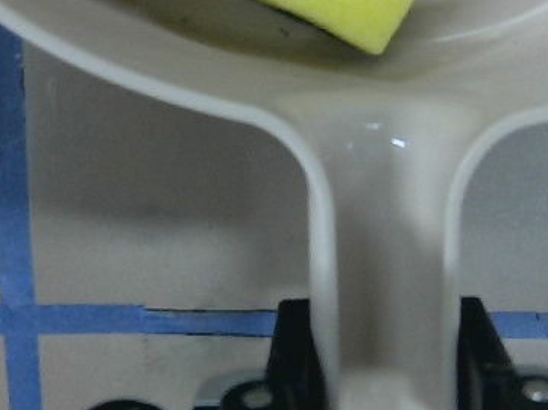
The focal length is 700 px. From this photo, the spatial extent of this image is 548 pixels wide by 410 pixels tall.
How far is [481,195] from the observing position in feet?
0.729

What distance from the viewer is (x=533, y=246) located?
22.6 centimetres

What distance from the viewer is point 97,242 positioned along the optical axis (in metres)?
0.214

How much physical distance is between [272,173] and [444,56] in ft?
0.213

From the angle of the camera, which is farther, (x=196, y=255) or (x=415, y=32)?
(x=196, y=255)

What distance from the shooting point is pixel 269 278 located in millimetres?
220

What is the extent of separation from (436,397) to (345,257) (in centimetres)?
3.2

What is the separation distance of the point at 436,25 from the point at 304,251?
0.080m

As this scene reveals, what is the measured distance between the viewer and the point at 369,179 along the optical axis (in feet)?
0.462

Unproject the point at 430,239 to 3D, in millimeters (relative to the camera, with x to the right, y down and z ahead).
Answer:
(31, 7, 137)

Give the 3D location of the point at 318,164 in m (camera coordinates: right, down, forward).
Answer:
(0.009, -0.008, 0.137)

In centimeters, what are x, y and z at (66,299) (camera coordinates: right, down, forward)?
(-6.2, 2.8, 21.6)

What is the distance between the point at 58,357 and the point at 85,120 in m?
0.072

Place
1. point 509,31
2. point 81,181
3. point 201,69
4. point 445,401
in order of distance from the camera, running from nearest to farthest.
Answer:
1. point 445,401
2. point 201,69
3. point 509,31
4. point 81,181

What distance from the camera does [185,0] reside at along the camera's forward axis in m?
0.178

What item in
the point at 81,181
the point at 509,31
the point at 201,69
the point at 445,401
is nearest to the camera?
the point at 445,401

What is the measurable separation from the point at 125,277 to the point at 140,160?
36 mm

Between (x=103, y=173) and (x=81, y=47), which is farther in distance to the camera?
(x=103, y=173)

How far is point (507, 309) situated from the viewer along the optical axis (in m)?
0.230

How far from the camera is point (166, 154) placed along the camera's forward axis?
0.690ft

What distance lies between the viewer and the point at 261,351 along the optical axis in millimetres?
225

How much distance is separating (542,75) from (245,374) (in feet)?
0.307

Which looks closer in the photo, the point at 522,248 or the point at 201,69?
the point at 201,69
